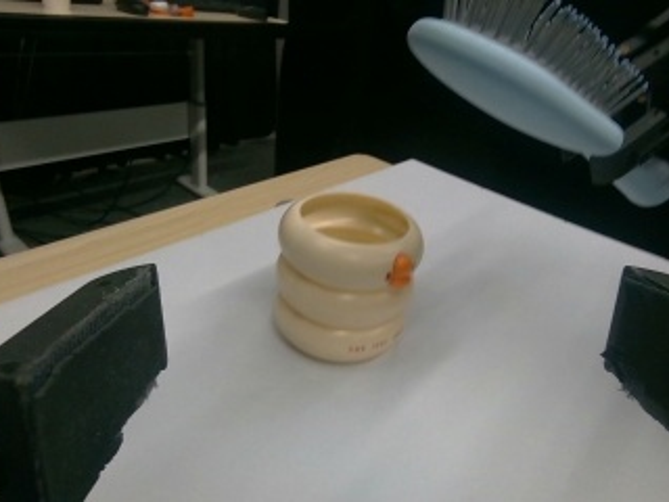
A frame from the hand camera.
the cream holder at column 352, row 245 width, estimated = 9 centimetres.
